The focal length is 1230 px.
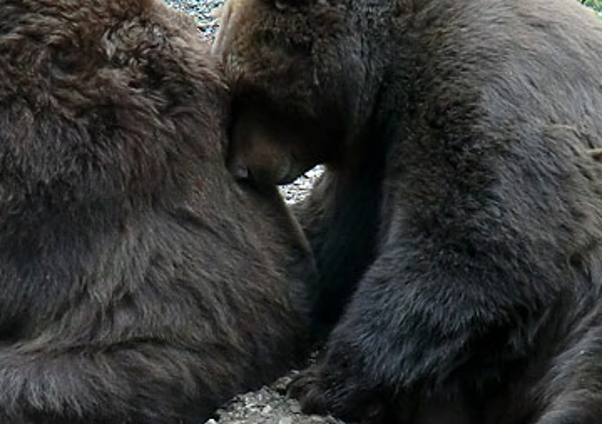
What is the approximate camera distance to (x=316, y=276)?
5555 mm

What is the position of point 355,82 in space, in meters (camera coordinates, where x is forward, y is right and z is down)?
(5.16, 0.23, -0.54)

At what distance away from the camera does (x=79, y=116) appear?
4.81 meters

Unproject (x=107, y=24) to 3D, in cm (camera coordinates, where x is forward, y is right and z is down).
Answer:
(492, -77, -75)

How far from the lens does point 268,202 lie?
5401 mm

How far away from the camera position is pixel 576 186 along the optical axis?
4.82 meters

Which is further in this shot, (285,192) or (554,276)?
(285,192)

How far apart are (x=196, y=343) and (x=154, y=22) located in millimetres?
1317

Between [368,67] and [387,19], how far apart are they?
240 millimetres

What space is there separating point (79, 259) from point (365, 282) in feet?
3.77

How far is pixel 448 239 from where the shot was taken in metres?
4.80

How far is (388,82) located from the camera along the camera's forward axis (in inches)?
202

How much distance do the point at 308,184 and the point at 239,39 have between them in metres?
2.33

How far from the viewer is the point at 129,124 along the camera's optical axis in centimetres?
486

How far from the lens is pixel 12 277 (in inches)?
191

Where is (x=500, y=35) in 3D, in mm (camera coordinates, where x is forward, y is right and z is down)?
(4950, 805, -711)

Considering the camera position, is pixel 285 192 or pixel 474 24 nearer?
pixel 474 24

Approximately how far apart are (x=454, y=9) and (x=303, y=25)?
0.64 meters

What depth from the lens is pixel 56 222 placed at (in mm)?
4828

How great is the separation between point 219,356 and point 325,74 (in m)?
1.25
